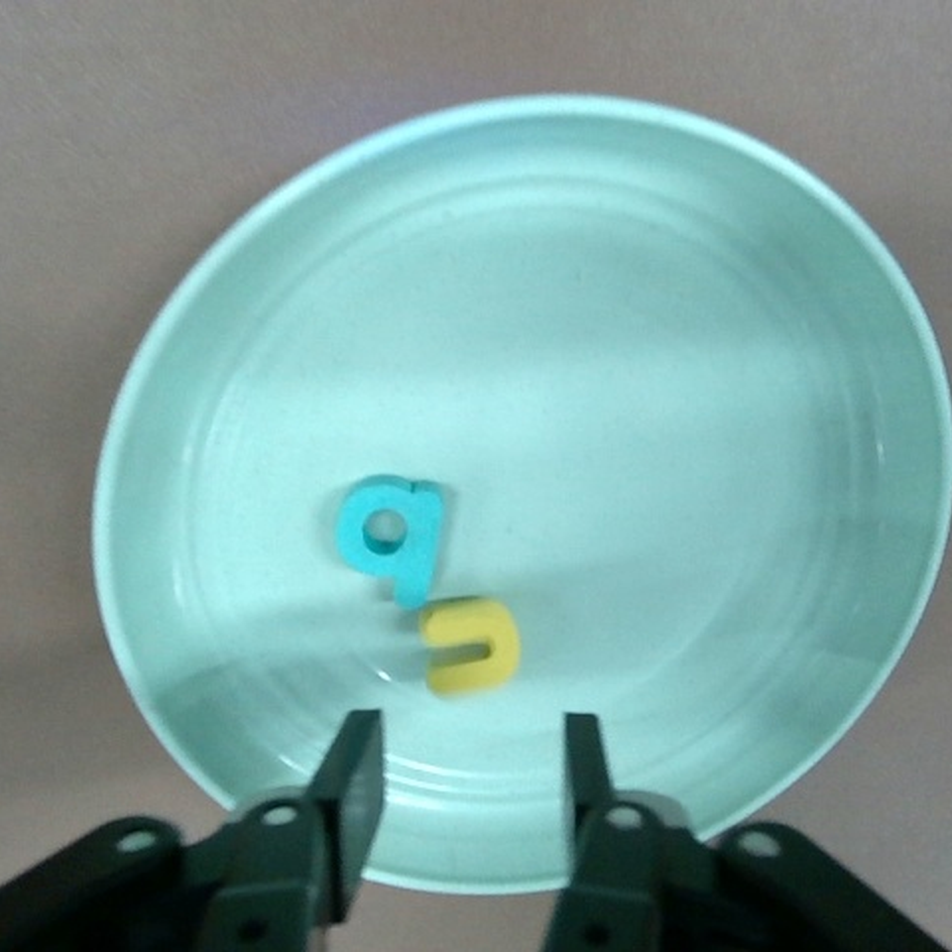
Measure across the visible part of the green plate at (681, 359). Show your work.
True size ≈ 19.1 cm
Opposite edges: (106, 627), (938, 356)
Size in pixels = √((938 - 106)² + (627 - 356)²) = 875 px
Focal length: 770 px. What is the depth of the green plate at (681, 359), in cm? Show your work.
Distance from the camera = focal length · true size / size in pixels = 770 · 19.1 / 875 = 16.8 cm
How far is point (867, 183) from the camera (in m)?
0.185
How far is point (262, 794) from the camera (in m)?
0.124
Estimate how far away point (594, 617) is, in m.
0.209
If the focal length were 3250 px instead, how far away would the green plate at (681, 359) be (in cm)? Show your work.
Distance from the camera = focal length · true size / size in pixels = 3250 · 19.1 / 875 = 70.9 cm
